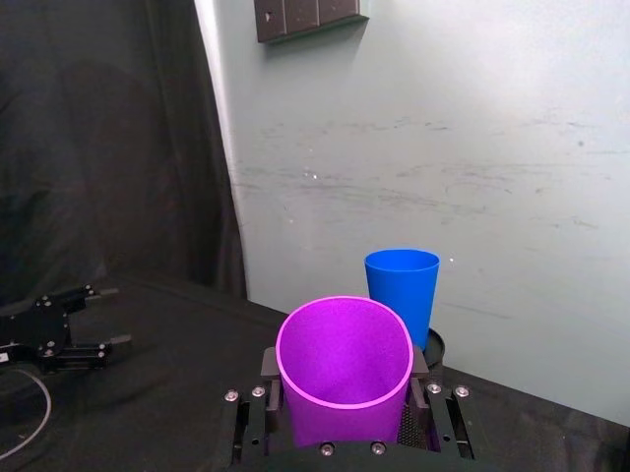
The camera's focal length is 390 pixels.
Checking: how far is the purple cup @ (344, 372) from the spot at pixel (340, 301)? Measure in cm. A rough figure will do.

4 cm

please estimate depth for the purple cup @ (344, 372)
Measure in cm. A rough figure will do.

18 cm

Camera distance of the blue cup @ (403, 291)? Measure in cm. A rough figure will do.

31 cm

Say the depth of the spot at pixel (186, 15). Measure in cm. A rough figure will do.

91 cm

